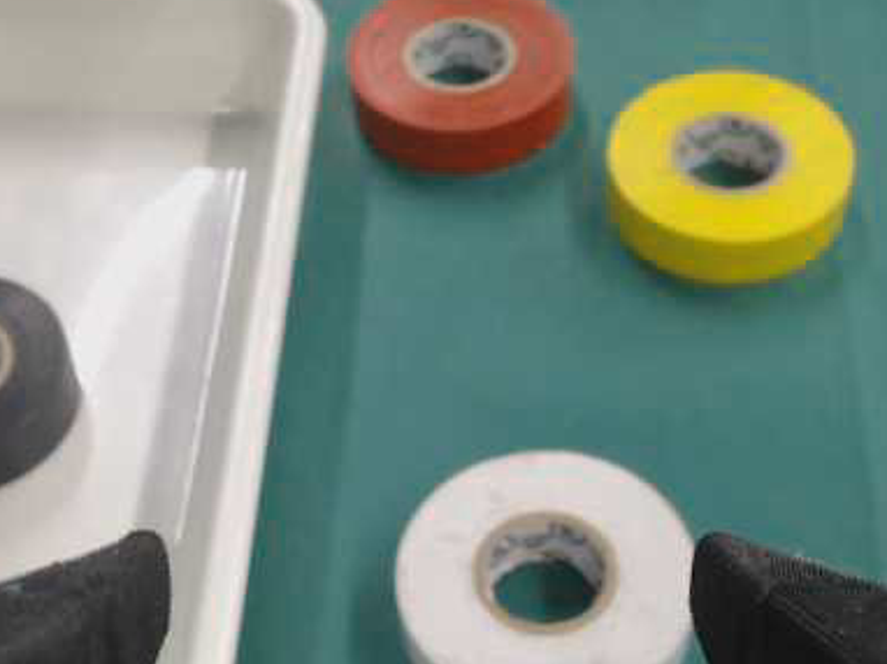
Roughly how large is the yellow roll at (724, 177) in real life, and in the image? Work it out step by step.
Physical size: about 7.3 cm
Edges: (609, 177), (853, 177)
Size in the image = 853 - 609 = 244 px
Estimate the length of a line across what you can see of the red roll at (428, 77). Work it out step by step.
Physical size: about 7.0 cm
Edges: (351, 77), (570, 77)
Size in the image = 570 - 351 = 219 px
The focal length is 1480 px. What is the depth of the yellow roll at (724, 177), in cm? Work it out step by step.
Distance from the camera = focal length * physical size / size in the image = 1480 * 7.3 / 244 = 44.3 cm
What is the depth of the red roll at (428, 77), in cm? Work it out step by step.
Distance from the camera = focal length * physical size / size in the image = 1480 * 7.0 / 219 = 47.3 cm
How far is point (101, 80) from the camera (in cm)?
49.3
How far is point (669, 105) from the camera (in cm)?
46.5
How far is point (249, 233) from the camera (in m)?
0.45
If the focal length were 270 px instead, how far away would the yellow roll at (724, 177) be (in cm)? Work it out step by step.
Distance from the camera = focal length * physical size / size in the image = 270 * 7.3 / 244 = 8.1 cm
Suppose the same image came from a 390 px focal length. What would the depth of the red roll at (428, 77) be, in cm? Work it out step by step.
Distance from the camera = focal length * physical size / size in the image = 390 * 7.0 / 219 = 12.5 cm
